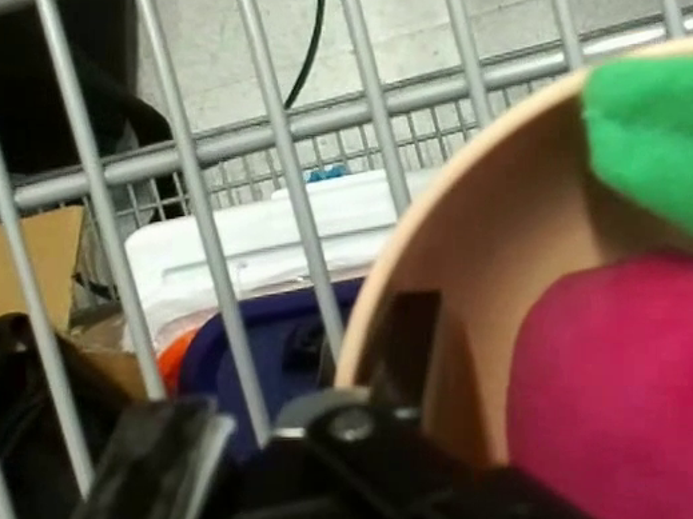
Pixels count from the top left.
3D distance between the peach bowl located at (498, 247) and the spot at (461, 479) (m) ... 0.074
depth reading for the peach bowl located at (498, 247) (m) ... 0.166
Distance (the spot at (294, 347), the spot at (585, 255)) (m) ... 0.414
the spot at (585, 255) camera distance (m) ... 0.167
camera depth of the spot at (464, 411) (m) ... 0.159
